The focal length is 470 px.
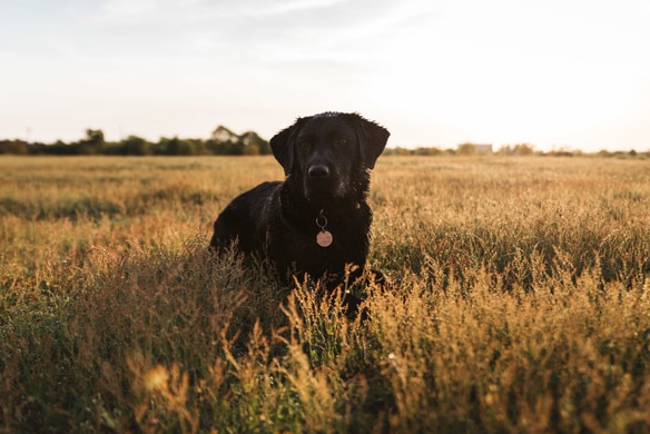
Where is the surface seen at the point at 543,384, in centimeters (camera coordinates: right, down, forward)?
(101, 77, 211)

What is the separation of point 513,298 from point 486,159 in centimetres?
3275

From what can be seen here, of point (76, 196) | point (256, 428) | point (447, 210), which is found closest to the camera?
point (256, 428)

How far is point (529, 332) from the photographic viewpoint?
2573 mm

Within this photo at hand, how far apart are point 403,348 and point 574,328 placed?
0.97 meters

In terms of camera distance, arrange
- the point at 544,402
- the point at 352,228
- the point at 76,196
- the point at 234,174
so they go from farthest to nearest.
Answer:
1. the point at 234,174
2. the point at 76,196
3. the point at 352,228
4. the point at 544,402

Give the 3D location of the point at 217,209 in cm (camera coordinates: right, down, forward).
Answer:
(-225, -16, 997)

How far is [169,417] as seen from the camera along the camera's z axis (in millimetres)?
2316

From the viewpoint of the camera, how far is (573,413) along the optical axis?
1.97m

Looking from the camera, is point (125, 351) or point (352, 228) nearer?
point (125, 351)

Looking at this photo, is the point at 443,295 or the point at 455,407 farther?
the point at 443,295

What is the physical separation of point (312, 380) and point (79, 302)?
2.61m

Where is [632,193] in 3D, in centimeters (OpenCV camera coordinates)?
(670, -52, 985)

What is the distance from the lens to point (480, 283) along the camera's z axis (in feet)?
10.6

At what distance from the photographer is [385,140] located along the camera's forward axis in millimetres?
4710

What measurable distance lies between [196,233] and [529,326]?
525cm

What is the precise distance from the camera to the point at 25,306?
4.14 metres

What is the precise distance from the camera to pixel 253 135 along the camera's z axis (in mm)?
73182

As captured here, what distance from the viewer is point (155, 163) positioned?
35.9 metres

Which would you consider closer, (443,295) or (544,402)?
(544,402)

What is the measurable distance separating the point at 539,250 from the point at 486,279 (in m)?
1.67

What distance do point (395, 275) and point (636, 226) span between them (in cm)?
306

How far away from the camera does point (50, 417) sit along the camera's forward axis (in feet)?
8.86
